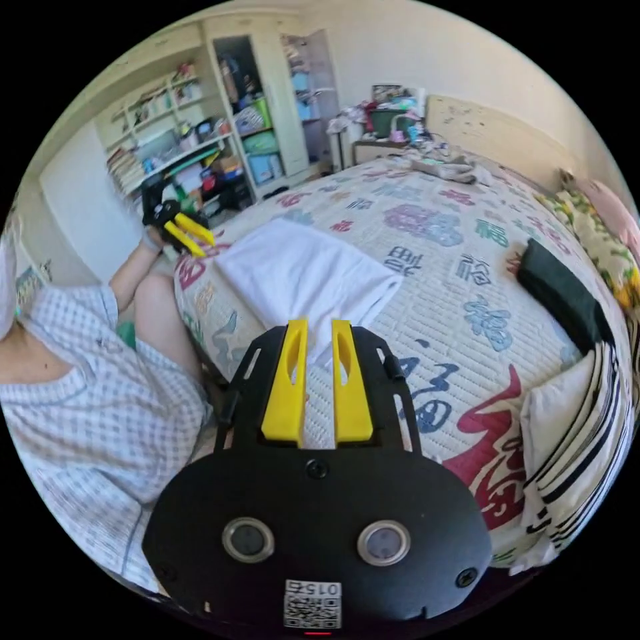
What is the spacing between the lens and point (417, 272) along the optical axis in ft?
0.90

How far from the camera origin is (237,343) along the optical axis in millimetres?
271

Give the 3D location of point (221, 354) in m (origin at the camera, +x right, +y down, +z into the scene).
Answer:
(-0.170, 0.052, 0.295)

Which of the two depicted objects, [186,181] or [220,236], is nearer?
[220,236]

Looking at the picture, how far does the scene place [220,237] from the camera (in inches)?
17.56

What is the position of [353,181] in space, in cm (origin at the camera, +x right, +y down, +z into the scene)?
(12.3, -52.9, 57.0)

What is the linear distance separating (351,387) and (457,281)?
28.9 cm

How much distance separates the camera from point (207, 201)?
5.588 feet

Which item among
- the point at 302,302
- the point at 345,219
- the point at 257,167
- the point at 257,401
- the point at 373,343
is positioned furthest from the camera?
the point at 257,167

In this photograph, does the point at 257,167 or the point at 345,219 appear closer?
the point at 345,219

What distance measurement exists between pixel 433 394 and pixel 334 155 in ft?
7.62

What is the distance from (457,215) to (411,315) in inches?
14.53

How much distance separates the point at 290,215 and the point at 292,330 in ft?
1.57

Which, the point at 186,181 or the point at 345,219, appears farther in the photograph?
the point at 186,181

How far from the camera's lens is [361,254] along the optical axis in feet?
0.93

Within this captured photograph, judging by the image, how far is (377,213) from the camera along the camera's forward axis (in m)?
0.39

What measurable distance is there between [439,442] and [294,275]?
0.29 meters

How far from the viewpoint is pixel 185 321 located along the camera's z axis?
413mm

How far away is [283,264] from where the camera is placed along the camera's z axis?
29.8 centimetres

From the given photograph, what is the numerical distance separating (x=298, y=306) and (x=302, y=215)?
1.089 ft

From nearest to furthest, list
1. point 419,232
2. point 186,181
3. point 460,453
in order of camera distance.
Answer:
1. point 460,453
2. point 419,232
3. point 186,181

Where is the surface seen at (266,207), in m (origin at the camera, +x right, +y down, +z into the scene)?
(-0.179, -0.387, 0.536)

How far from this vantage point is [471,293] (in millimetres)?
234
